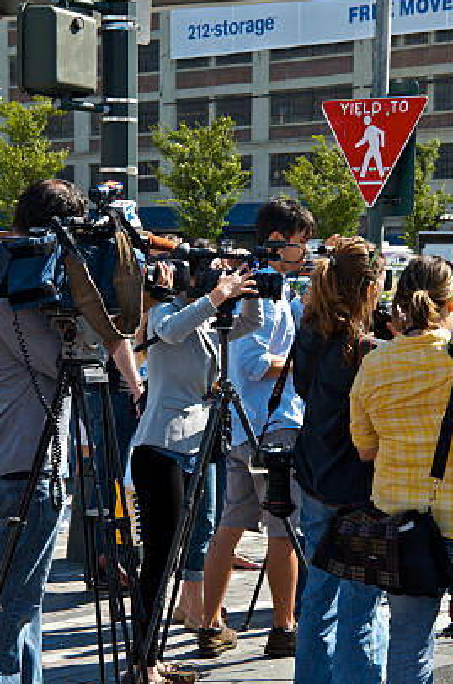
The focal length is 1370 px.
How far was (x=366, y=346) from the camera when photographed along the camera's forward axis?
498 cm

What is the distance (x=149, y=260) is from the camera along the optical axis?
537 cm

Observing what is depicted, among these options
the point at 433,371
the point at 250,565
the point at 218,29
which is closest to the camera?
the point at 433,371

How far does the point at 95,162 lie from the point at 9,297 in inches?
2775

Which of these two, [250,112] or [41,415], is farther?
[250,112]

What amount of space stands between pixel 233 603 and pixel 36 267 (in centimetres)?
347

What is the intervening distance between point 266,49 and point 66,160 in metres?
14.4

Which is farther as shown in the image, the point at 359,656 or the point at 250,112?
the point at 250,112

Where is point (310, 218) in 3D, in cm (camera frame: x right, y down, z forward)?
(39, -57, 631)

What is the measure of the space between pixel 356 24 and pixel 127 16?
178 ft

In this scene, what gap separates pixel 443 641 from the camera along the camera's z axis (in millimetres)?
6657

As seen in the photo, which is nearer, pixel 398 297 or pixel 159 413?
pixel 398 297

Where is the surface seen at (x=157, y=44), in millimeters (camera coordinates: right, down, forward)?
(-3723, -16024, 73651)

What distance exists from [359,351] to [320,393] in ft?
0.70

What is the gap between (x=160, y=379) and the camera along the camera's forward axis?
19.4 feet

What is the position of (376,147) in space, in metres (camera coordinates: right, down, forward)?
(1.24, -1.60, 11.27)

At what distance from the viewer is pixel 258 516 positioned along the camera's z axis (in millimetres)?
6417

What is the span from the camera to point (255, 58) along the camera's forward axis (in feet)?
232

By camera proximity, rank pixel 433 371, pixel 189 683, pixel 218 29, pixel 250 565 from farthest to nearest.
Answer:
pixel 218 29 → pixel 250 565 → pixel 189 683 → pixel 433 371

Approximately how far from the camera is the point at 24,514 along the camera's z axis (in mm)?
4590

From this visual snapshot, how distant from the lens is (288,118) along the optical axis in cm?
6979

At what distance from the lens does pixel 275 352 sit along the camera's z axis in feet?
21.7

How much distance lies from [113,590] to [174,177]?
53965 mm
